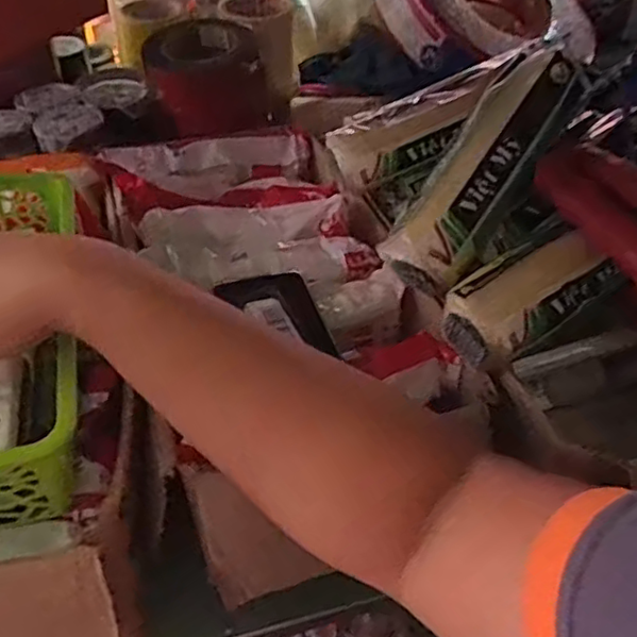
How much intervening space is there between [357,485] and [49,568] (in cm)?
18.2

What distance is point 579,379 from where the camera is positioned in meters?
0.559

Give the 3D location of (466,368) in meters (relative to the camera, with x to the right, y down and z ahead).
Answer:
(0.107, 0.036, 0.505)

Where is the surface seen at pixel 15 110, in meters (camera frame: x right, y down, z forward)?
(-0.320, -0.220, 0.741)

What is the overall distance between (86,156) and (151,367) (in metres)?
0.407

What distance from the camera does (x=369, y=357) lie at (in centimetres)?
53.5

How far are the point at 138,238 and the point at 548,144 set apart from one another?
1.186 feet

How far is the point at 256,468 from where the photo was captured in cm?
37.7

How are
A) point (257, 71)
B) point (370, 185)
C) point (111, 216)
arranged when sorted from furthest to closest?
point (257, 71) → point (111, 216) → point (370, 185)

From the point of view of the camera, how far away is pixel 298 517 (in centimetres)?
37.7

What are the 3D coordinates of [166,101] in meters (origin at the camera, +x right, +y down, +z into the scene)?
(-0.165, -0.235, 0.761)

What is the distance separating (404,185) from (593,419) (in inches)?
10.96

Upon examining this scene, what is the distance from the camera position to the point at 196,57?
2.418 ft

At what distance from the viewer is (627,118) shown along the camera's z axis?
55.8 cm

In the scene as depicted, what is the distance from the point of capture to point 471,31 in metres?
0.875

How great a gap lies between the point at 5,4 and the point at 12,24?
0.81 inches

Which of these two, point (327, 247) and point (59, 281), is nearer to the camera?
point (59, 281)

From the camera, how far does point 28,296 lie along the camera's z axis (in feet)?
1.152

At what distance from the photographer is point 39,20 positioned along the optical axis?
76.6cm

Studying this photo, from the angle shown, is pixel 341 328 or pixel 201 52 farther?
pixel 201 52

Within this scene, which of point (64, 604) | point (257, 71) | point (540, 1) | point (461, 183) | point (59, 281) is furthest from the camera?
point (540, 1)

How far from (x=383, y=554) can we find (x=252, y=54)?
0.568 meters
